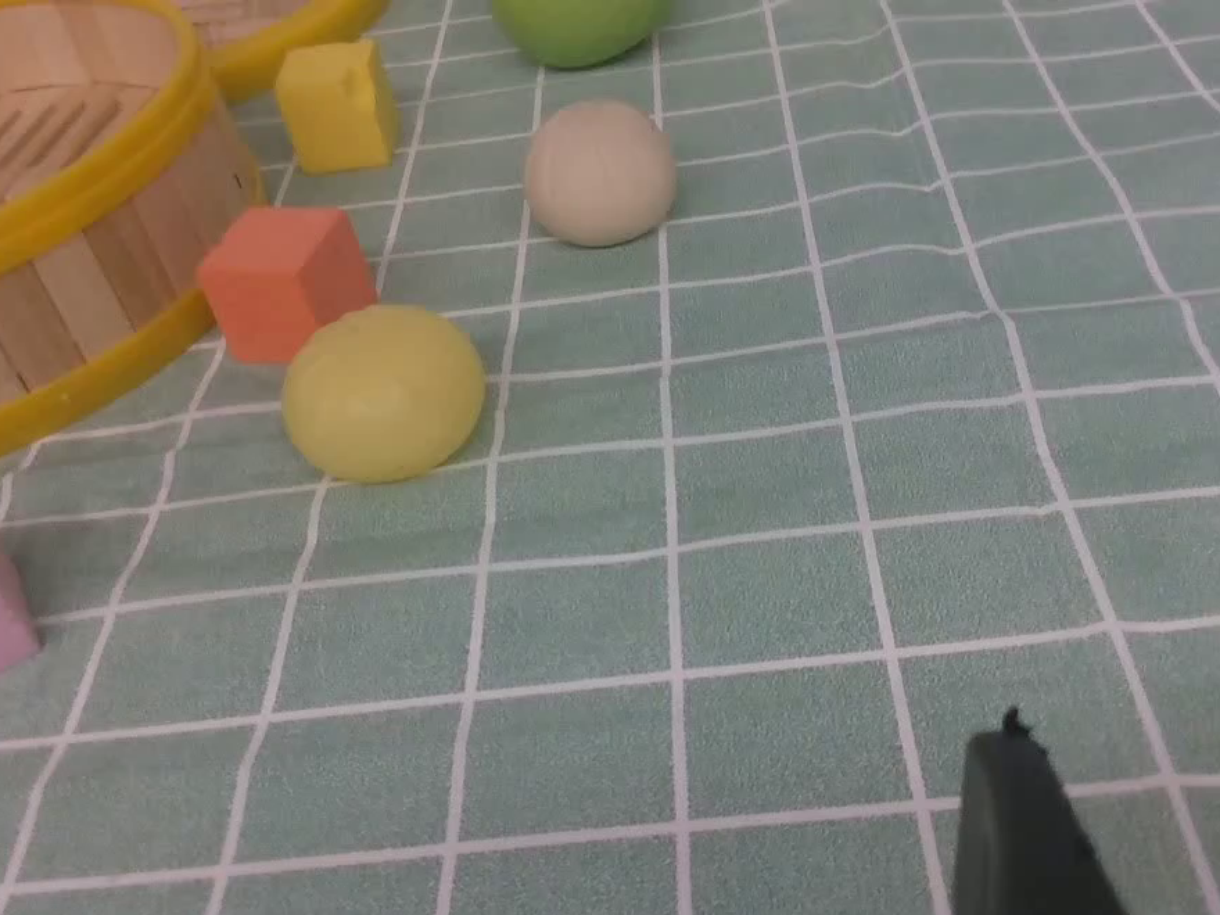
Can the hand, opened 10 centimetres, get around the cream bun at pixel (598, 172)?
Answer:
Yes
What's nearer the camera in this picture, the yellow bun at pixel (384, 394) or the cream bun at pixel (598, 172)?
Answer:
The yellow bun
